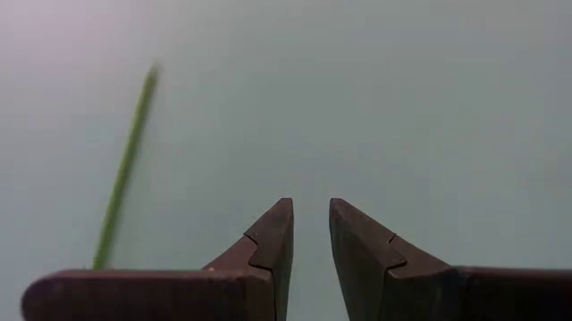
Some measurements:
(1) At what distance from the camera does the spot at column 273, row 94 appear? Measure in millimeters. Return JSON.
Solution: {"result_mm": 165}
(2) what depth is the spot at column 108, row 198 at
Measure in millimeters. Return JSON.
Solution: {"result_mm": 141}
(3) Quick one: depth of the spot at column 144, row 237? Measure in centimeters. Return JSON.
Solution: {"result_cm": 13.8}
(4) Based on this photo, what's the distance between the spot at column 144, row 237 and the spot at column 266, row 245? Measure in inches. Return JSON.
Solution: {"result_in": 3.8}
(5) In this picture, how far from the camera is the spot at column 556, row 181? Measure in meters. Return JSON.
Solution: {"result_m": 0.174}
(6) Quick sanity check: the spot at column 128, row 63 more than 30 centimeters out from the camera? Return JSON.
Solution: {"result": false}
